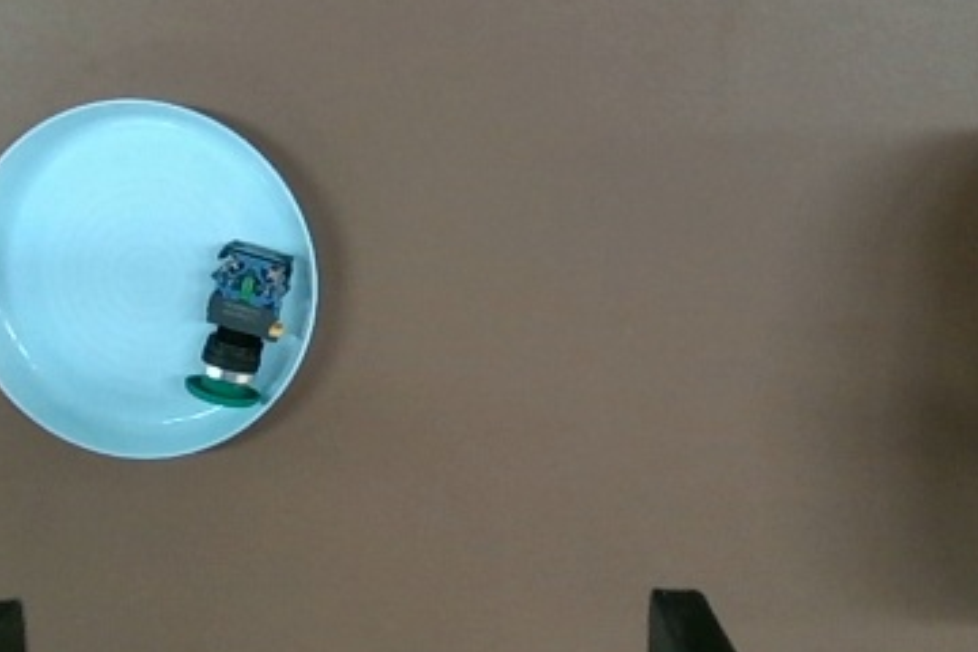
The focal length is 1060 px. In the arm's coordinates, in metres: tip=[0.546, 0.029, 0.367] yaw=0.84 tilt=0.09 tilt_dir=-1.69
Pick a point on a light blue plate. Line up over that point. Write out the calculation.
Light blue plate: at (104, 215)
Going straight down, the gripper lands at: (444, 236)
Error right in the image ≈ -0.175 m
Error up in the image ≈ 0.012 m
Image right, in the arm's axes = (cos(yaw), sin(yaw)) = (cos(0.84), sin(0.84)) = (0.667, 0.745)
Image up, in the arm's axes = (-sin(yaw), cos(yaw)) = (-0.745, 0.667)
Move = error right × image right + error up × image up = -0.175 × (0.667, 0.745) + 0.012 × (-0.745, 0.667) = (-0.126, -0.122) m
Goal = tip + move = (0.546, 0.029) + (-0.126, -0.122) = (0.420, -0.093) m
Length of the move = √((-0.126)² + (-0.122)²) = 0.175 m
Lined up before the move (within 0.02 m)? 0.175 ≥ 0.02, so no
